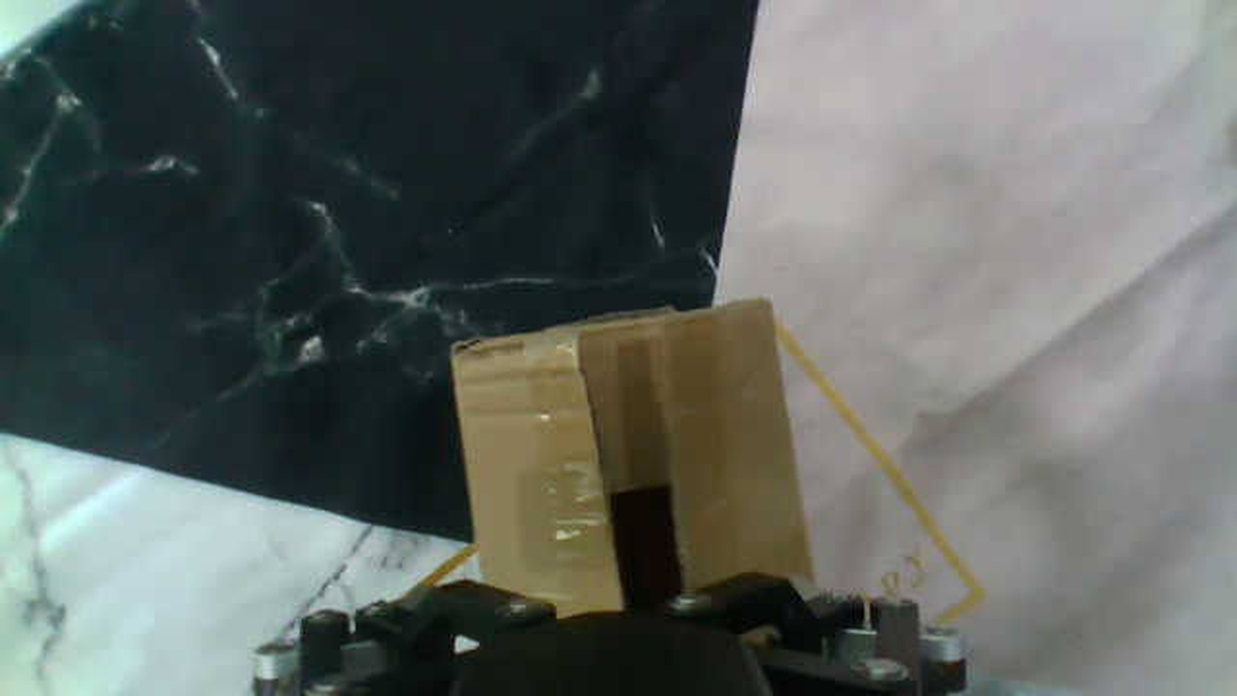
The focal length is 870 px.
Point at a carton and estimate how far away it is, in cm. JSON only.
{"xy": [625, 422], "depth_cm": 29.3}
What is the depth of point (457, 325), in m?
0.43
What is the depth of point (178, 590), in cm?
43.5
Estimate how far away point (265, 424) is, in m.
0.43
